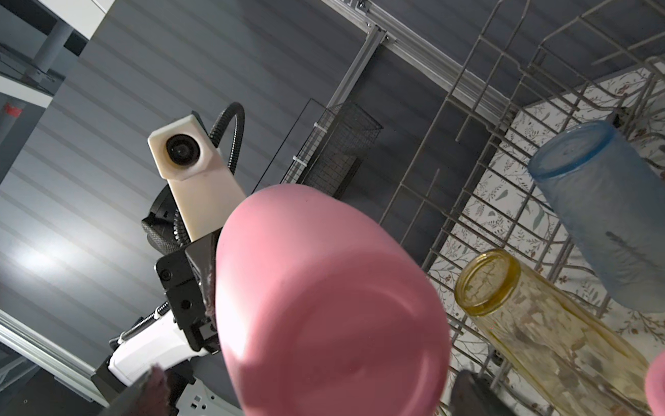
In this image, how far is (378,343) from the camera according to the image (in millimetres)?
90

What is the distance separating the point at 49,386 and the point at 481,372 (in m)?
0.967

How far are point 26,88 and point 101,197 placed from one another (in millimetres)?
1796

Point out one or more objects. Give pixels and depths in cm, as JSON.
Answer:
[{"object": "tilted translucent blue tumbler", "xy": [625, 220], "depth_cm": 28.2}]

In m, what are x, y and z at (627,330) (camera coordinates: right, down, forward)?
(0.294, 0.114, 0.372)

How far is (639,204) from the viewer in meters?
0.278

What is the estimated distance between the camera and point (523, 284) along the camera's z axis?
0.930ft

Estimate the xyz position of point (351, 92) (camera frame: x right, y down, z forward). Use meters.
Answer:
(0.042, -0.266, 0.831)

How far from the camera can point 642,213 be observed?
27.9cm

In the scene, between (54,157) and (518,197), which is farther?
(54,157)

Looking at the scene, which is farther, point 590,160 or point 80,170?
point 80,170

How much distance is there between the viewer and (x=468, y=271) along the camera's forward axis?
0.332 metres

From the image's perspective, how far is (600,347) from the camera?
0.286 meters

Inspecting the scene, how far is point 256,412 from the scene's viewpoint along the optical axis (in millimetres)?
85

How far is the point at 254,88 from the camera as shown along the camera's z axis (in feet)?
2.620

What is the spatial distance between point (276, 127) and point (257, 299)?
2.502 feet

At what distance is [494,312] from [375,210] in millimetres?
572
